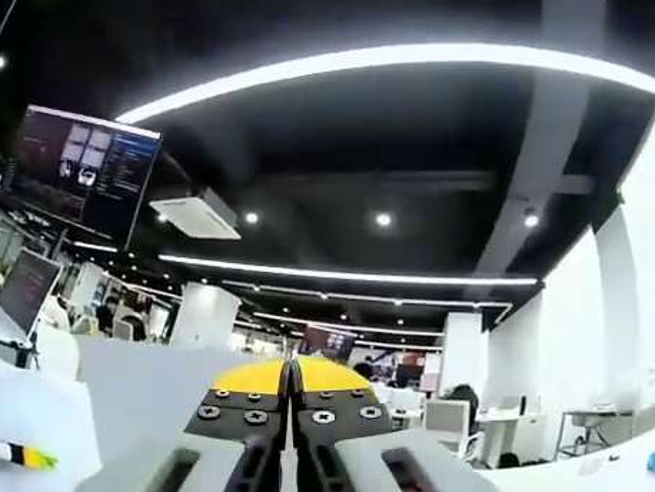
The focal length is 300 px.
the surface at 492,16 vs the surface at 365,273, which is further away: The surface at 365,273, it's more distant.
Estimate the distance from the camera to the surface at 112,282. That's 408 centimeters.
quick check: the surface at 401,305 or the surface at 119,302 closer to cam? The surface at 119,302 is nearer.
